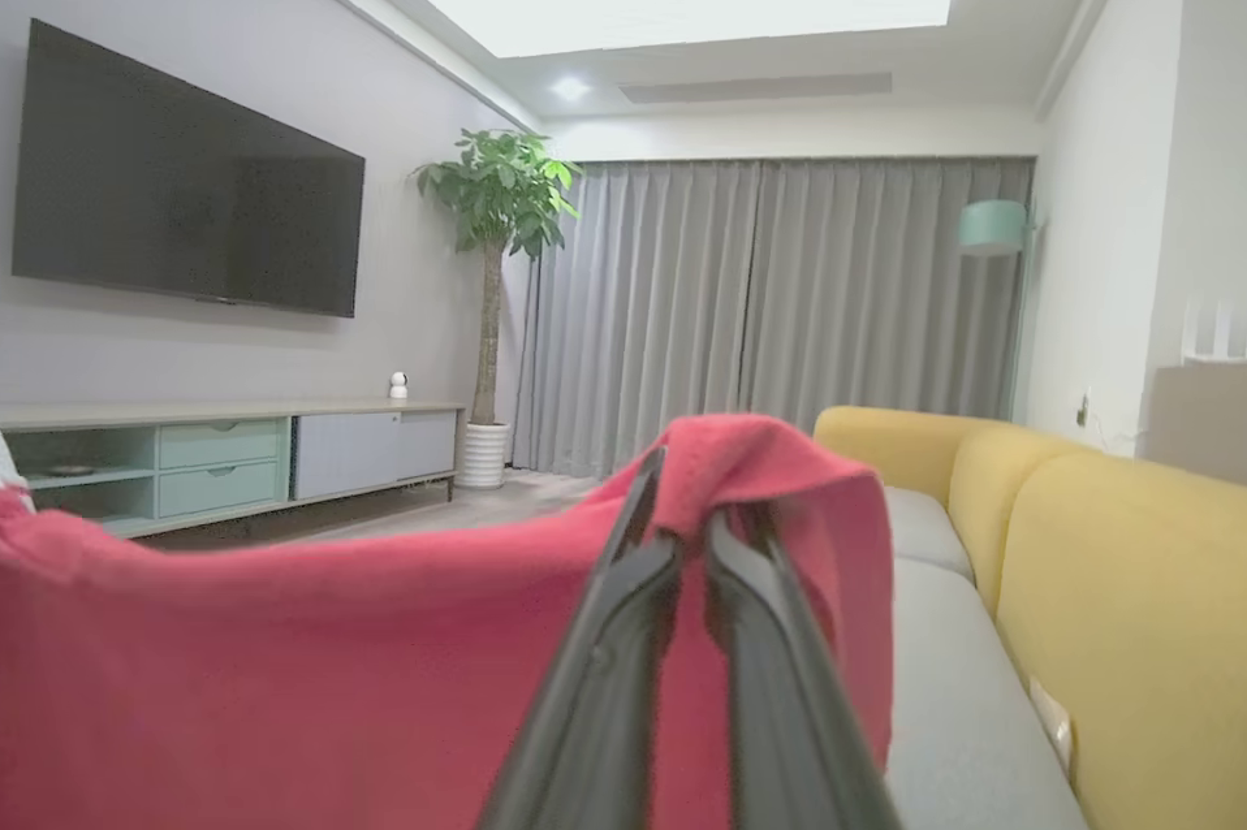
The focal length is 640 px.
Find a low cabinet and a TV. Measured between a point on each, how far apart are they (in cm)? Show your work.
Low cabinet: pixel (232, 454), depth ~ 210.9 cm
TV: pixel (185, 180), depth ~ 208.6 cm
Offset in the image plane ~ 92.8 cm
Depth offset = 210.9 - 208.6 = 2.3 cm
Distance = sqrt(offset in the image plane**2 + depth offset**2) = sqrt(92.8**2 + 2.3**2) = 92.8 cm
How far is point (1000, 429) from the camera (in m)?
2.280
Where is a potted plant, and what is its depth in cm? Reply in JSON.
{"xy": [497, 193], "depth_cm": 331.7}
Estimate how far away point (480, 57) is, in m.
3.411
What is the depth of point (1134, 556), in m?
0.785
